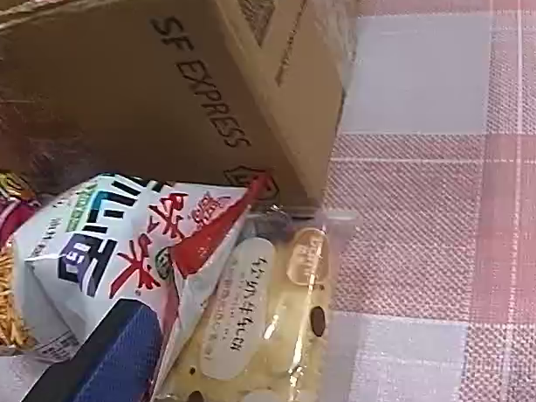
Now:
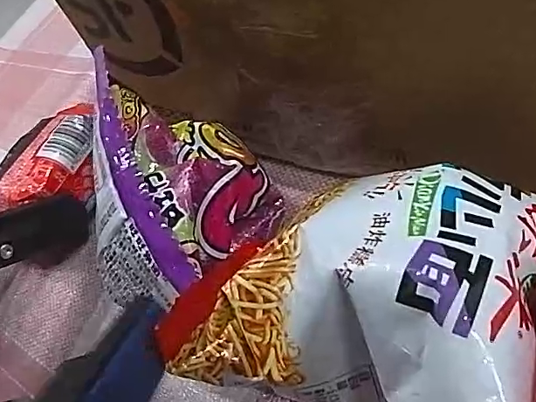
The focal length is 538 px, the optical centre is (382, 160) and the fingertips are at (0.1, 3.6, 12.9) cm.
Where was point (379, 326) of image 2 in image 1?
[57, 297]
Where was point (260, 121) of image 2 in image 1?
[39, 167]
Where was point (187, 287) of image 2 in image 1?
out of view
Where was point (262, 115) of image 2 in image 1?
[37, 162]
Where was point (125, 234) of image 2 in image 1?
out of view
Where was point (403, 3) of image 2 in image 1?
[62, 69]
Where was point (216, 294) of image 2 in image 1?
out of view
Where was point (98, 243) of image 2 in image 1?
out of view
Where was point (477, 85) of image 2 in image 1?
[131, 115]
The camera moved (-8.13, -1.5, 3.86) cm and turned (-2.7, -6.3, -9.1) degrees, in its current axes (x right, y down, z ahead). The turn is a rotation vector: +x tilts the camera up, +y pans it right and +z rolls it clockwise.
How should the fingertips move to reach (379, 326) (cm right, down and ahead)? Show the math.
Same point in image 1: (57, 297)
Lens distortion: too large to triangulate
Depth by eye ≈ 9.5 cm
Right of the camera = (x - centre x) × depth / focal length = (379 - 382) × 9.5 / 538 = -0.1 cm
Down from the camera = (y - centre y) × depth / focal length = (326 - 160) × 9.5 / 538 = 2.9 cm
From the fingertips = (right, down, depth) - fingertips = (-0.1, 2.9, 9.5) - (0.1, 3.6, 12.9) = (-0.2, -0.7, -3.4) cm
Would the fingertips close on that exact spot? maybe
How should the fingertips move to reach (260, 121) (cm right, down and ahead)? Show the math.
Same point in image 1: (39, 167)
Lens distortion: too large to triangulate
Depth by eye ≈ 17.6 cm
Right of the camera = (x - centre x) × depth / focal length = (260 - 382) × 17.6 / 538 = -4.0 cm
Down from the camera = (y - centre y) × depth / focal length = (121 - 160) × 17.6 / 538 = -1.3 cm
From the fingertips = (right, down, depth) - fingertips = (-4.0, -1.3, 17.6) - (0.1, 3.6, 12.9) = (-4.1, -4.9, 4.7) cm
Would the fingertips close on that exact spot? no
